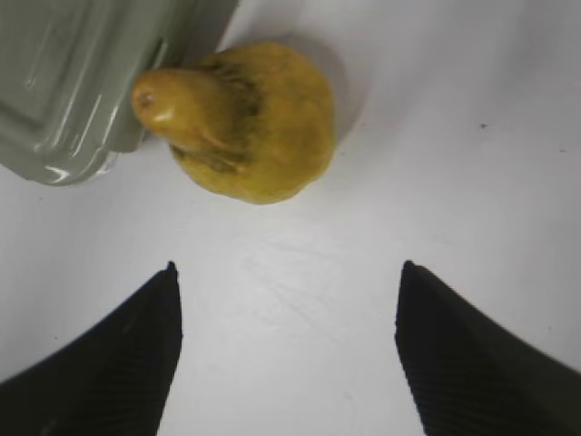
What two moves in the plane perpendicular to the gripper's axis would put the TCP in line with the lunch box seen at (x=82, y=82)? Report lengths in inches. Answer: 3.2 in to the left and 1.6 in up.
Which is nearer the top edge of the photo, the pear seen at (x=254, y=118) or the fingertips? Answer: The pear seen at (x=254, y=118).
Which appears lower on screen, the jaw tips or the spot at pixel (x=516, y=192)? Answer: The jaw tips.
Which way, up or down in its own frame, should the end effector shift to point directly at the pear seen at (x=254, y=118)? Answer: Up.
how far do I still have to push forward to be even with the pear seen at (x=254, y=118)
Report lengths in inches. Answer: 2.6 in.
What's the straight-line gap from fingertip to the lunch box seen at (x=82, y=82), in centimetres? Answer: 12.9 cm.
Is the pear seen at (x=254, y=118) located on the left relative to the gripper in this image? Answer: Yep.
